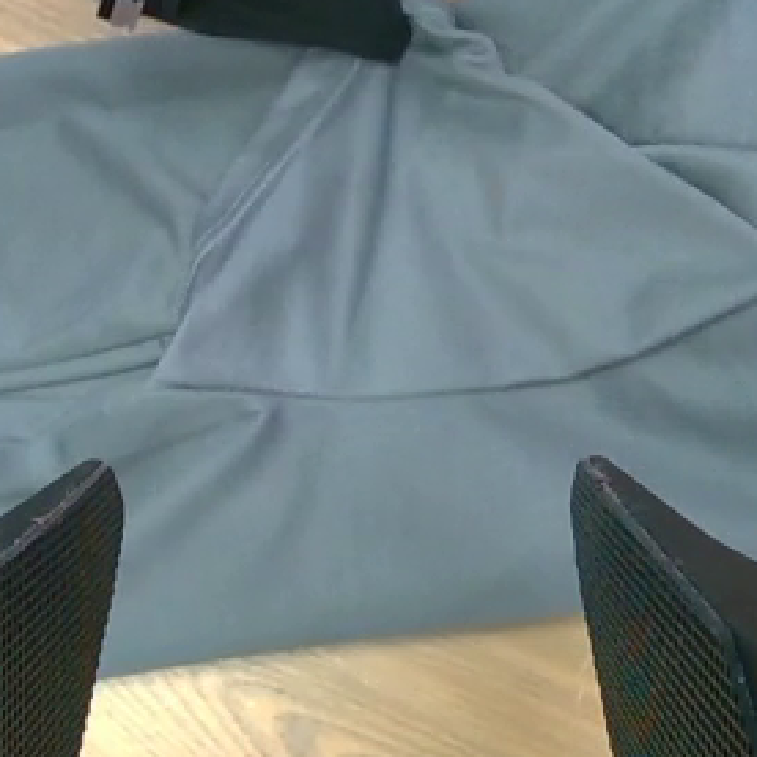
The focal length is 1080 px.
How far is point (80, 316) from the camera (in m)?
0.351
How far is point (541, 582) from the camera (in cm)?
30.2
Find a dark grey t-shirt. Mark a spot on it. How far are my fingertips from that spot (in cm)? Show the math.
Where the fingertips would meet: pixel (339, 485), depth ≈ 14.9 cm
Dark grey t-shirt: pixel (335, 297), depth ≈ 33.5 cm
Forward = object depth − fingertip depth = 33.5 − 14.9 = 18.6 cm
Right of the fingertips ≈ -0.9 cm
Down from the fingertips ≈ -3.4 cm
Distance = √(forward² + right² + down²) = √(18.6² + (-0.9)² + (-3.4)²) = 18.9 cm
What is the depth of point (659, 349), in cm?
29.4
